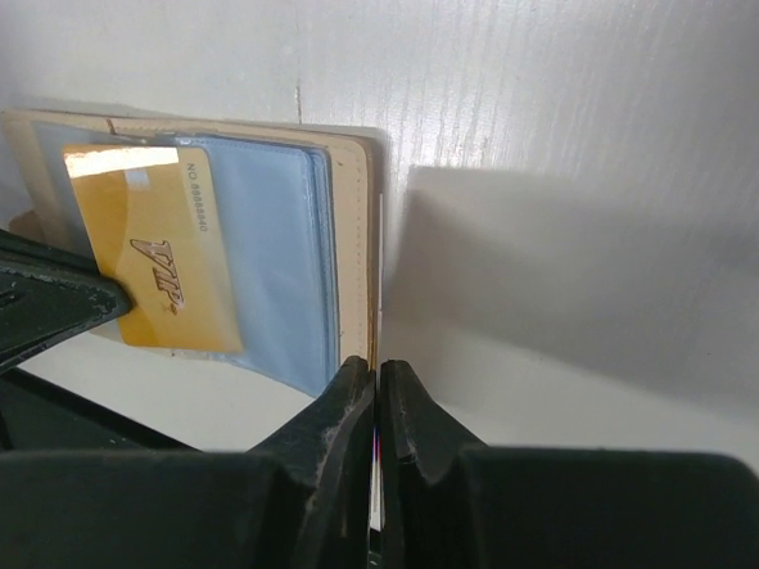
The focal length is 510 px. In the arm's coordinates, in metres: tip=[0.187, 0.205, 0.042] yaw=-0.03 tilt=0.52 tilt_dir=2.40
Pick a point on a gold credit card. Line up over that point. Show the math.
Gold credit card: pixel (145, 198)
Spot straight below the gripper: (414, 316)
Offset right in the image: about -0.099 m
Offset up in the image: about 0.032 m
Image right, in the arm's axes = (cos(yaw), sin(yaw)) = (cos(-0.03), sin(-0.03)) = (1.000, -0.030)
Image up, in the arm's axes = (-sin(yaw), cos(yaw)) = (0.030, 1.000)
Move = offset right * image right + offset up * image up = -0.099 * (1.000, -0.030) + 0.032 * (0.030, 1.000) = (-0.098, 0.035) m
New position = tip + move = (0.187, 0.205) + (-0.098, 0.035) = (0.089, 0.240) m
Distance to move = sqrt((-0.098)^2 + 0.035^2) = 0.104 m
Lined up already (within 0.02 m)? 0.104 >= 0.02, so no
